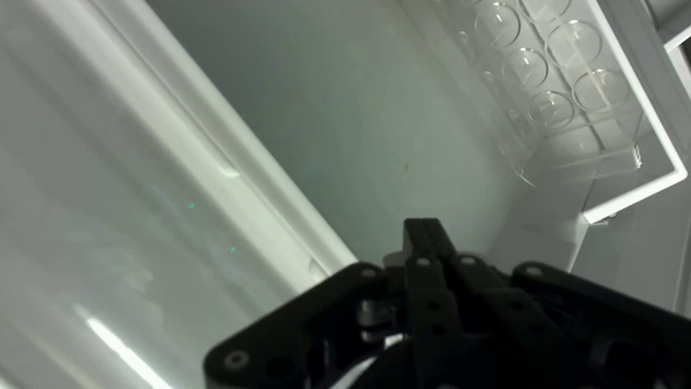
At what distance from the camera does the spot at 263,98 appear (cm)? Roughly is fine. ~33 cm
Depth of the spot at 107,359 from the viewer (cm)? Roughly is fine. ~23 cm
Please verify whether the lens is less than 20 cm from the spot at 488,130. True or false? False
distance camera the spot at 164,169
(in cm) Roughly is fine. ~26 cm
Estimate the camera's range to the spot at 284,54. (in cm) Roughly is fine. ~34 cm
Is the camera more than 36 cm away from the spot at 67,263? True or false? False
